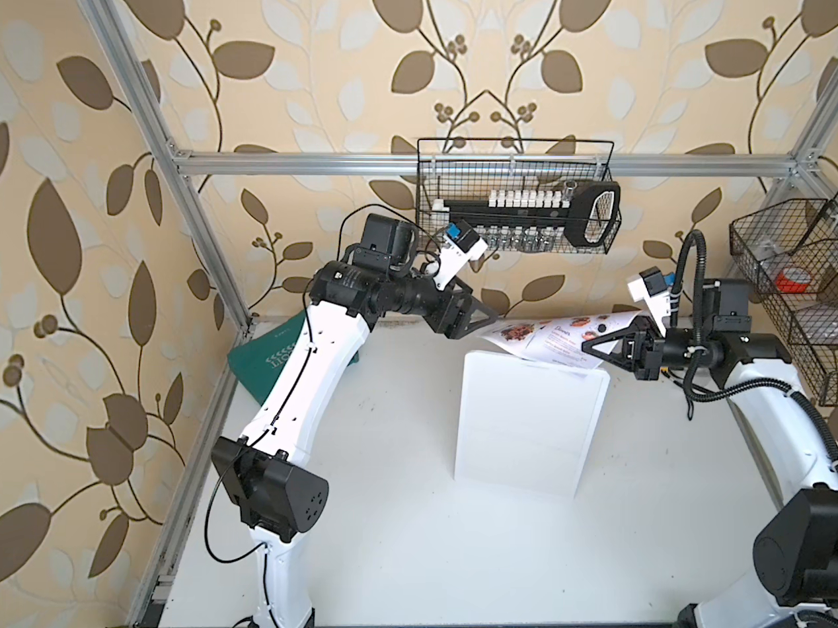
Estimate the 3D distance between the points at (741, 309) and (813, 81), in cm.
51.6
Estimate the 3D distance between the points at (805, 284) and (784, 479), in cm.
49.9
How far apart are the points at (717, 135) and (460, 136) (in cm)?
47.9
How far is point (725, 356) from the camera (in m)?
0.59
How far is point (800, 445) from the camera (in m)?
0.49
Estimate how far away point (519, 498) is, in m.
0.93
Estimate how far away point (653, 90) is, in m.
0.85
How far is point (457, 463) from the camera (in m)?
0.92
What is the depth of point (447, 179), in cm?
94.6
